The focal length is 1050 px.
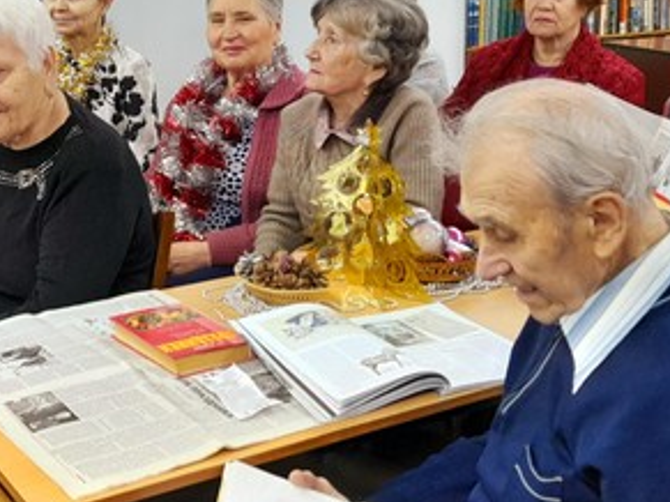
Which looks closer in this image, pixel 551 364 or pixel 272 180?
pixel 551 364

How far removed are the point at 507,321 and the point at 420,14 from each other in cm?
81

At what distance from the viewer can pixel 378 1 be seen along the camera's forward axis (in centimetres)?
230

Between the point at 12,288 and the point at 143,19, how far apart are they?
2.55 meters

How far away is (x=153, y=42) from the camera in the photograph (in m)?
4.36

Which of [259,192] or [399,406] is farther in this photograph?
[259,192]

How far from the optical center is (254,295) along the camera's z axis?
194cm

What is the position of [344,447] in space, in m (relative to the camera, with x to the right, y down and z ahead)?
(0.02, 0.50, 2.67)

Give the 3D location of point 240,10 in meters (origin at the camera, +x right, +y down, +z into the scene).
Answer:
(-0.25, -0.64, 2.80)

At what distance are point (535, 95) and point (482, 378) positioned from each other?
0.53m

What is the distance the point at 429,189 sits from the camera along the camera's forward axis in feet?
7.39

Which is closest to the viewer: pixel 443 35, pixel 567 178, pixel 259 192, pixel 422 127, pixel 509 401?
pixel 567 178

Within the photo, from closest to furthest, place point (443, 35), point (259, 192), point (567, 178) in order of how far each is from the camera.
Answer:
point (567, 178) → point (259, 192) → point (443, 35)

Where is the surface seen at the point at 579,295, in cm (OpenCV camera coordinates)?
(27, 5, 120)

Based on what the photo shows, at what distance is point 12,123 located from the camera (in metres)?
1.94

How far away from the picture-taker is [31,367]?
159 cm

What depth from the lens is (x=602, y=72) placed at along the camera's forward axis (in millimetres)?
3231

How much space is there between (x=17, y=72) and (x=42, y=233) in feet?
1.00

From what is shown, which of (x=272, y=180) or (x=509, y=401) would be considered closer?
(x=509, y=401)

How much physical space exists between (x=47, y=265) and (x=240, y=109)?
104 centimetres

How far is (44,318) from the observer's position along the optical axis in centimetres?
178

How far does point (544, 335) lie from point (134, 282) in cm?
99

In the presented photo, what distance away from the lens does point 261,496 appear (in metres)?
1.31
